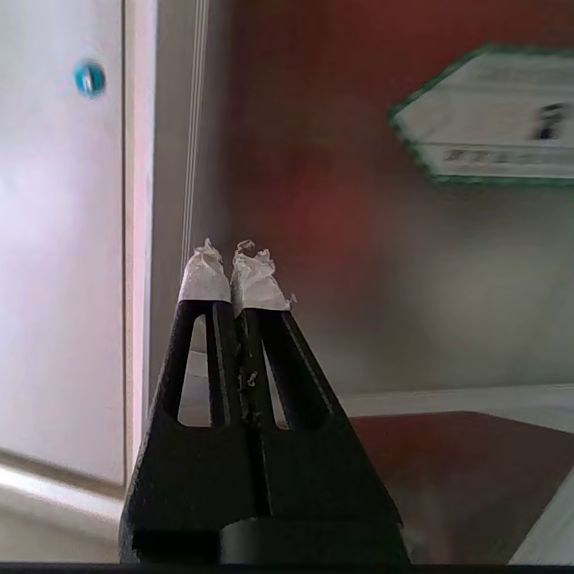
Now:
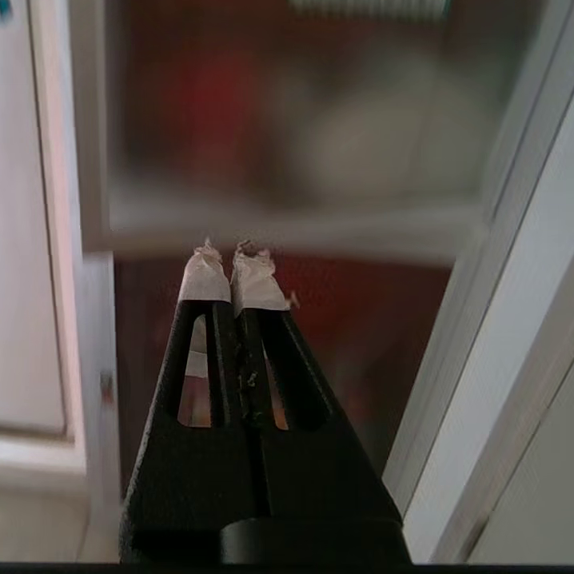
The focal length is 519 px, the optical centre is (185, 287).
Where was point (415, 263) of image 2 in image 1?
[542, 428]
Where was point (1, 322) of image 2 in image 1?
[70, 378]
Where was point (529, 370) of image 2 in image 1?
out of view
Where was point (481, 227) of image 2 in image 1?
out of view
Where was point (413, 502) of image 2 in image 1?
out of view
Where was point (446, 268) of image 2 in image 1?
out of view
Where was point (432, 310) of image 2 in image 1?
[555, 478]
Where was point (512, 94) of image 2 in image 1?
out of view
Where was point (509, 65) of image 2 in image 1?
out of view
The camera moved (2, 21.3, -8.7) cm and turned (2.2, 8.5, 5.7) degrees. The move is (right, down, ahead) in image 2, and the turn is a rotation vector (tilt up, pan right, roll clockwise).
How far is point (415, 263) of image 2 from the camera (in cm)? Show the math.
In image 1: (542, 428)
Lens distortion: small
With the camera's turn undone = (542, 428) rotated by (-2.2, -8.5, -5.7) degrees = (453, 407)
Shift in y = 407 - 263 = 144 px
Pixels from centre = 407 - 287 = 120 px
Depth = (focal length · move down - pixels from centre · move ahead) / shift = (519 · 21.3 - 120 · (-8.7)) / 144 = (11054.7 - (-1044)) / 144 = 12098.7 / 144 = 84.0 cm
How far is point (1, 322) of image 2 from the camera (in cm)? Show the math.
In image 1: (70, 378)
Lens distortion: small
With the camera's turn undone = (70, 378) rotated by (-2.2, -8.5, -5.7) degrees = (-4, 419)
Shift in y = 419 - 322 = 97 px
Pixels from centre = 419 - 287 = 132 px
Depth = (focal length · move down - pixels from centre · move ahead) / shift = (519 · 21.3 - 132 · (-8.7)) / 97 = (11054.7 - (-1148.4)) / 97 = 12203.1 / 97 = 125.8 cm
